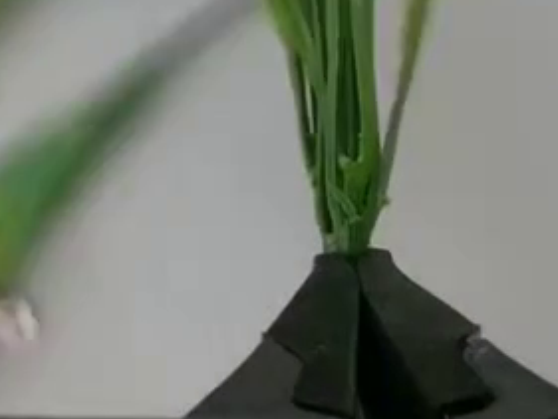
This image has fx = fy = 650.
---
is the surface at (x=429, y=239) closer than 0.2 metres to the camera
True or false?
false
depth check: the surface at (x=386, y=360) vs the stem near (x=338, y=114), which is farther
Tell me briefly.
Probably the stem near (x=338, y=114).
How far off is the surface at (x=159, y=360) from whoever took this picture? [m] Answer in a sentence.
It's roughly 0.282 metres from the lens.
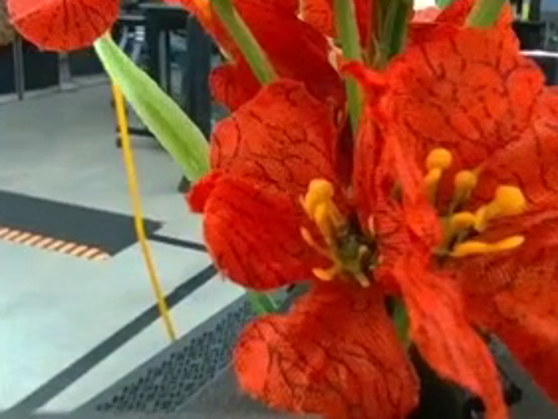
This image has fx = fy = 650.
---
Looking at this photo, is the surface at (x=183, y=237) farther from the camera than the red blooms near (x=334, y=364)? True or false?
true
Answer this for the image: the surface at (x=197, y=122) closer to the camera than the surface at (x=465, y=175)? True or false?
false
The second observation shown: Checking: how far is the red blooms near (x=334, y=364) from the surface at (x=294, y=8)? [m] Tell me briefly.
Around 0.058 metres, point to point.
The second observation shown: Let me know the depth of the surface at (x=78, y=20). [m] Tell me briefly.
Somewhere near 0.093 metres.
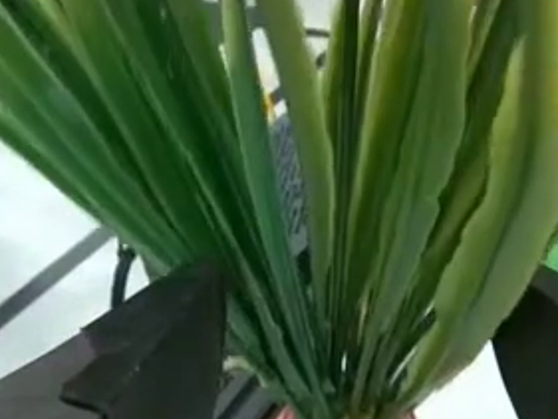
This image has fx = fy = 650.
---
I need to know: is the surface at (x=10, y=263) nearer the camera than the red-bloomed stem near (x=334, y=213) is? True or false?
false
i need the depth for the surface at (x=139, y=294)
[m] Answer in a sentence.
The depth is 0.087 metres.
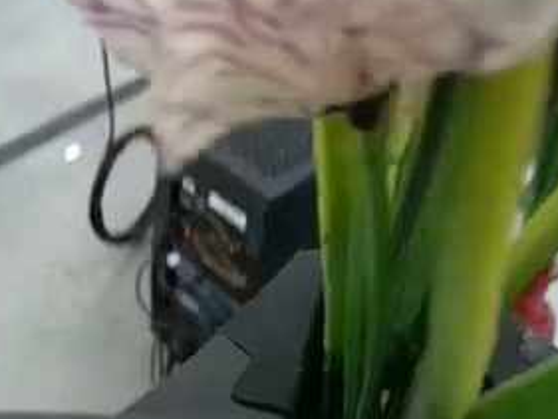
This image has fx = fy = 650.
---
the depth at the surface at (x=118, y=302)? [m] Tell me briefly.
Estimated at 1.479 metres.
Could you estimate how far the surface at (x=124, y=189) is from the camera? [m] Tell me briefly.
1.614 metres, roughly.
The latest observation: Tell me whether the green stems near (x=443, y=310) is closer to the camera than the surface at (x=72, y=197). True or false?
true
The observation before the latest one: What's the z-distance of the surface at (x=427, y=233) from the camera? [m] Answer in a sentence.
I'd say 0.087 metres.
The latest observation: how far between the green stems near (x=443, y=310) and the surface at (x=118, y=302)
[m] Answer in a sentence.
The distance is about 1.475 metres.
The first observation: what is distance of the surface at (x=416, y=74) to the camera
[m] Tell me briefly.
About 0.263 metres.
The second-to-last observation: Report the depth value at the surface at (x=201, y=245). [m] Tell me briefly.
Around 0.097 metres.
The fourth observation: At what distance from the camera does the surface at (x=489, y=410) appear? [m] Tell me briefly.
Roughly 0.064 metres.
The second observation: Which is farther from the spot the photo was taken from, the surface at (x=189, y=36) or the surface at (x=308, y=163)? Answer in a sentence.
The surface at (x=189, y=36) is more distant.
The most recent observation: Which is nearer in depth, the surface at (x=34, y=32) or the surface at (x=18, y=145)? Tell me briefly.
The surface at (x=18, y=145), I think.
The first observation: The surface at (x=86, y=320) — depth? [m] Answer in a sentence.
I'd say 0.302 metres.
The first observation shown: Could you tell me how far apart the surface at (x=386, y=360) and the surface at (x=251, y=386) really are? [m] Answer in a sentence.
It's about 0.023 metres.
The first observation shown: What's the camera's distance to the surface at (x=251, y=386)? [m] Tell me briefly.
Roughly 0.064 metres from the viewpoint.
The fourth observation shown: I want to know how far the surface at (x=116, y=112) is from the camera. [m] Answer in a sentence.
It's roughly 2.018 metres from the lens.
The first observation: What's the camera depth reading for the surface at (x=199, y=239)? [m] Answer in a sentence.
I'd say 0.287 metres.
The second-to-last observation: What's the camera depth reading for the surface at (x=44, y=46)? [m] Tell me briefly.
0.085 metres.
